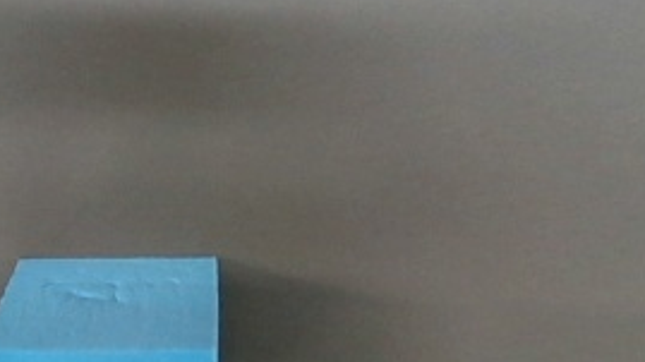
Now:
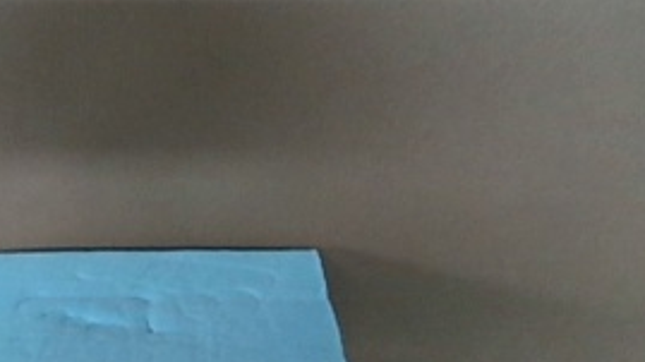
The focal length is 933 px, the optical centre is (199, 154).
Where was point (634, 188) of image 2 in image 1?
[411, 214]
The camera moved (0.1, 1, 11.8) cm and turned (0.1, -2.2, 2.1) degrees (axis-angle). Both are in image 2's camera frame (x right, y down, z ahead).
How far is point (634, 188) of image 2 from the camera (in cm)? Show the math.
In image 1: (411, 214)
Lens distortion: small
With the camera's turn undone = (411, 214) rotated by (-0.1, 2.2, -2.1) degrees = (451, 208)
Parallax in x = 451 - 634 = -183 px
Pixels from centre = 451 - 199 = 252 px
Depth = (focal length × move right - pixels from centre × move ahead) / parallax = (933 × 0.1 - 252 × 11.8) / (-183) = (93.3 - 2973.6) / (-183) = -2880.3 / (-183) = 15.7 cm
